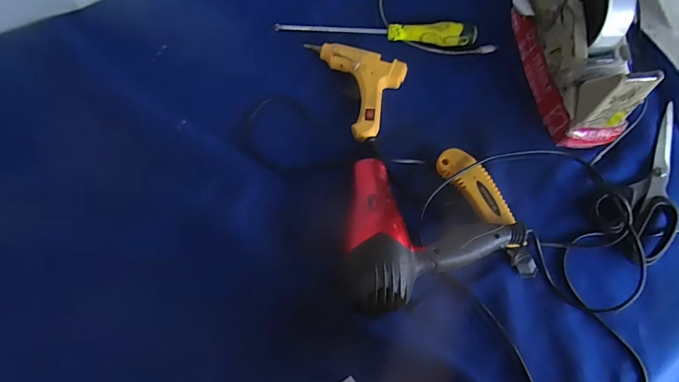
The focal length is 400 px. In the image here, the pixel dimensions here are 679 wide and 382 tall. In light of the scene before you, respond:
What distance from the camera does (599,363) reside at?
37.2 cm

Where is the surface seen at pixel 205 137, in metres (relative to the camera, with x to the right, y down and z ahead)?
(-0.146, -0.058, 0.435)

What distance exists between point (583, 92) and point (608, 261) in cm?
17.8

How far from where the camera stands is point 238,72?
47.3 cm

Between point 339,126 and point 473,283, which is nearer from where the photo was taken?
point 473,283

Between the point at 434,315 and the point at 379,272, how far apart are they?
3.72 inches

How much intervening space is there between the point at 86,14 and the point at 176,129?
20.7 cm

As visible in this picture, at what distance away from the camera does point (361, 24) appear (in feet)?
1.671

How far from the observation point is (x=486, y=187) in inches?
16.44

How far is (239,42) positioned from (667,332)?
1.831 ft

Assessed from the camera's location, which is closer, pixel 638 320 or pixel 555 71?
pixel 638 320

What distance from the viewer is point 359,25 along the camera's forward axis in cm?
50.8

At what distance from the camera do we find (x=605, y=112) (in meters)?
0.416

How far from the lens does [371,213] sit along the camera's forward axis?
0.366 metres

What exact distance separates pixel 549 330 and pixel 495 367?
0.068m

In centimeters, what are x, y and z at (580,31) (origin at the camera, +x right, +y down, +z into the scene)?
(25.6, -17.0, 42.4)

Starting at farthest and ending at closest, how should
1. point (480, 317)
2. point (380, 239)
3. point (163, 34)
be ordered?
point (163, 34), point (480, 317), point (380, 239)

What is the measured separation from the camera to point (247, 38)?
49.2 centimetres

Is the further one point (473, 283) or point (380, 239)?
point (473, 283)

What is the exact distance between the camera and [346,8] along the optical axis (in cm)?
51.7

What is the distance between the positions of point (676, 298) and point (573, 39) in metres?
0.283

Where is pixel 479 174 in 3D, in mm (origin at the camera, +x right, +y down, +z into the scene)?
(148, -17, 420)

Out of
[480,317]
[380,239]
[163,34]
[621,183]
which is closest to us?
[380,239]
